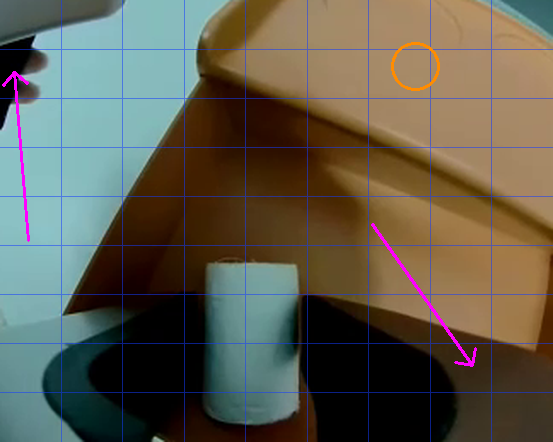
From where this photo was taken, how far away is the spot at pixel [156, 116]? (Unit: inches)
About 6.6 inches
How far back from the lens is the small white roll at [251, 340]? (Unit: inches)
About 4.0 inches
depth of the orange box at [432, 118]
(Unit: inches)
About 3.7 inches
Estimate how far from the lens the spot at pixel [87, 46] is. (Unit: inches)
About 7.6 inches
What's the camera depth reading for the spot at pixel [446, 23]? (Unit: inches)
About 4.3 inches
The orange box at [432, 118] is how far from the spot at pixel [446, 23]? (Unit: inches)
About 3.0 inches
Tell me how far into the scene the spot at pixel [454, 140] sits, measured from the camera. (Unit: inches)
About 3.6 inches
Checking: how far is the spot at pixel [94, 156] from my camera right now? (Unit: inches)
About 6.3 inches
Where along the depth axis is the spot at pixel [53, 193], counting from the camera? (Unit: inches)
About 5.9 inches
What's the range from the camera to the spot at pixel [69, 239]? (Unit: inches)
About 5.6 inches
